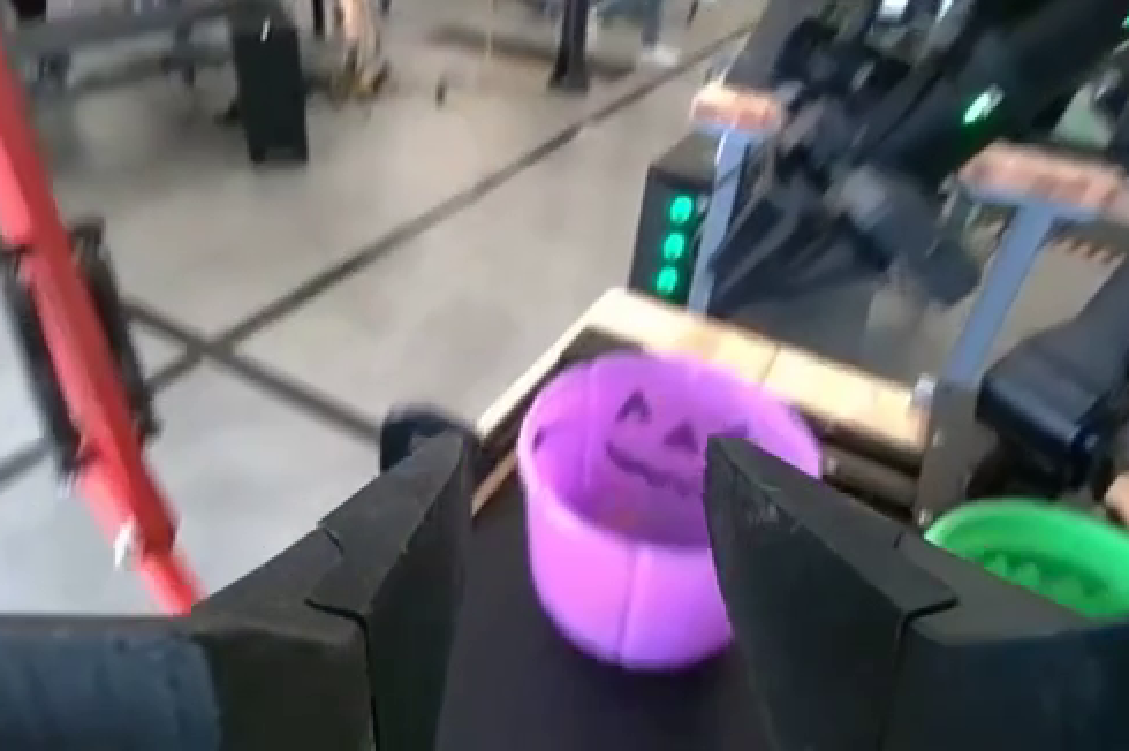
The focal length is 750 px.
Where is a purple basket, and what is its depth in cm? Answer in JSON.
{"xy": [637, 507], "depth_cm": 56.1}
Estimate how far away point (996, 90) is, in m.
0.298
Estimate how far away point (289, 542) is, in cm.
160.9
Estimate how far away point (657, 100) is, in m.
4.412
